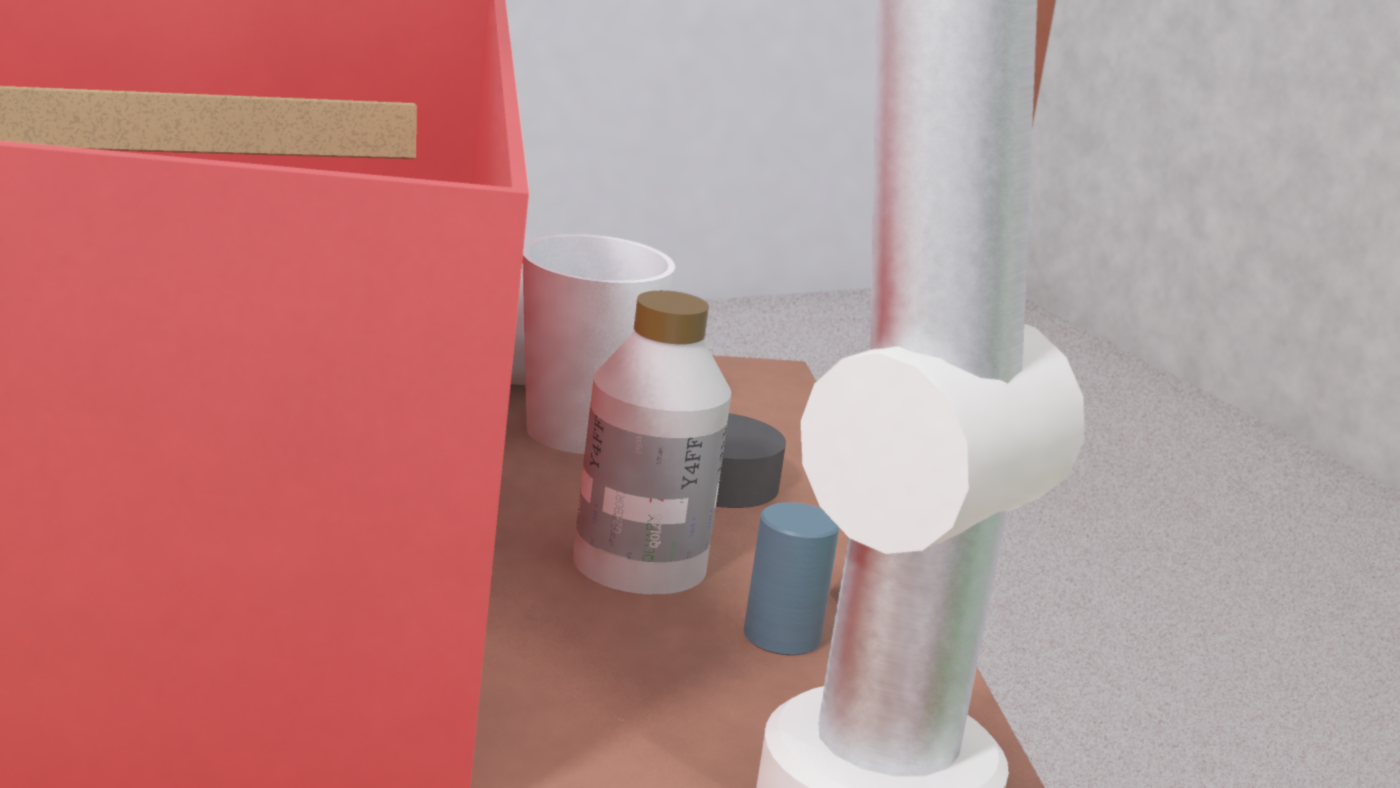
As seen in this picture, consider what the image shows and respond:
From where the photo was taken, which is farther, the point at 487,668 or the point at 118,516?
the point at 487,668

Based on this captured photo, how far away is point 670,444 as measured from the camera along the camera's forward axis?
84.0 cm

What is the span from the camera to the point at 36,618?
0.64m

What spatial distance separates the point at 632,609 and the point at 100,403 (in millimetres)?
292

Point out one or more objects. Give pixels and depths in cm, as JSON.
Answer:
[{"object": "cup", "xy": [578, 323], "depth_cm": 96.5}]

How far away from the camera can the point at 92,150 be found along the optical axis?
0.59 meters

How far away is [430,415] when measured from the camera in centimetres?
62.9

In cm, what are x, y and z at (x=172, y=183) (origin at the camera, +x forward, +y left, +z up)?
(59.4, 15.2, 6.1)

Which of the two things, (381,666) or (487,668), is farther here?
(487,668)

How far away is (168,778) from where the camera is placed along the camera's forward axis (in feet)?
2.18

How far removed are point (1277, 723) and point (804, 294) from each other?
1.66m

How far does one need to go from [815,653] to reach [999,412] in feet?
0.74

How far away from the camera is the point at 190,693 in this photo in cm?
65.4

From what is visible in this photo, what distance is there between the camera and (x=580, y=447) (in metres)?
0.99

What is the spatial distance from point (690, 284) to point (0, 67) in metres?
2.98

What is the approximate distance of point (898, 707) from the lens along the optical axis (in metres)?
0.67

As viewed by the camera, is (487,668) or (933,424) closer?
(933,424)

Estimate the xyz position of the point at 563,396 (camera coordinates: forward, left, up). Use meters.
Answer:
(0.984, 0.065, -0.001)
